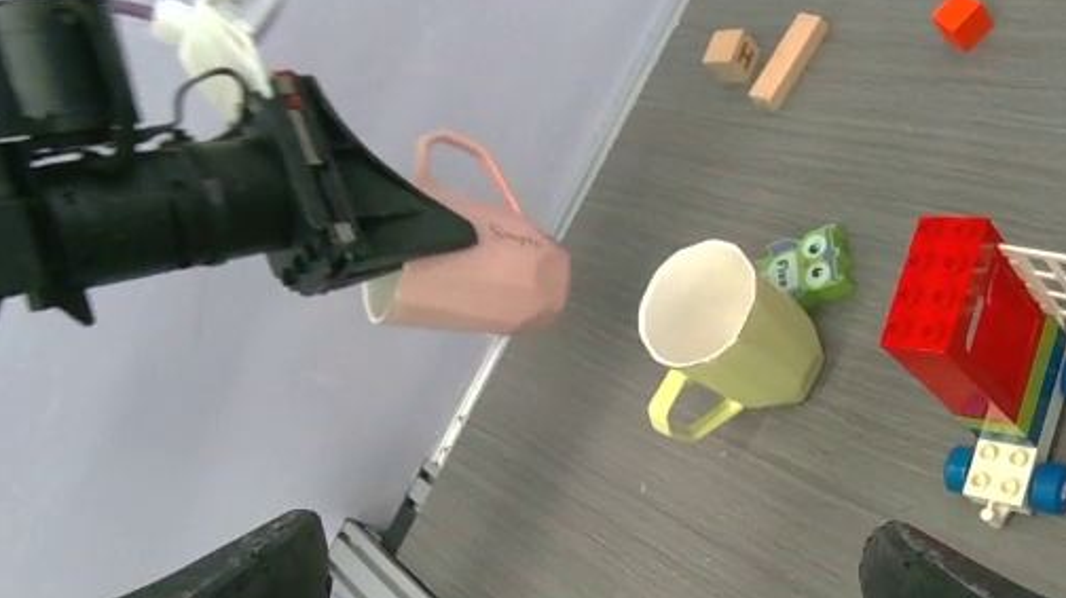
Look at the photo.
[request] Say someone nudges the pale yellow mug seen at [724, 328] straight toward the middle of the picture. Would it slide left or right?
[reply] left
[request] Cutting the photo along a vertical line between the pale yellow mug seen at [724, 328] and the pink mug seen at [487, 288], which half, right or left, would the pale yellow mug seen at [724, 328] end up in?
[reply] right
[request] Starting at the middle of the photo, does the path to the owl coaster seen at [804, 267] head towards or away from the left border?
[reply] away from
